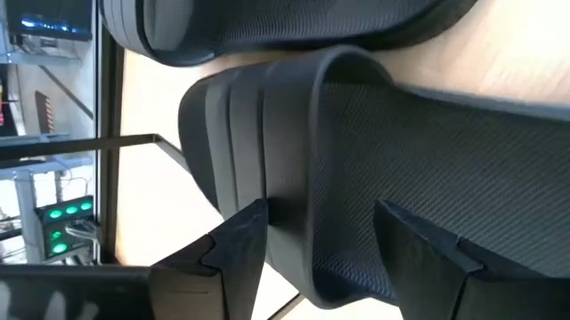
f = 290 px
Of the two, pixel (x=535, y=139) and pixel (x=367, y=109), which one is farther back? pixel (x=367, y=109)
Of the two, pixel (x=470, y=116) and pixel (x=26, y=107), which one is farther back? pixel (x=26, y=107)
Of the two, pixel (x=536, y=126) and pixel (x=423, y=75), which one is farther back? pixel (x=423, y=75)
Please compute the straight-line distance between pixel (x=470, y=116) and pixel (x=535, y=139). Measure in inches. about 0.9 in
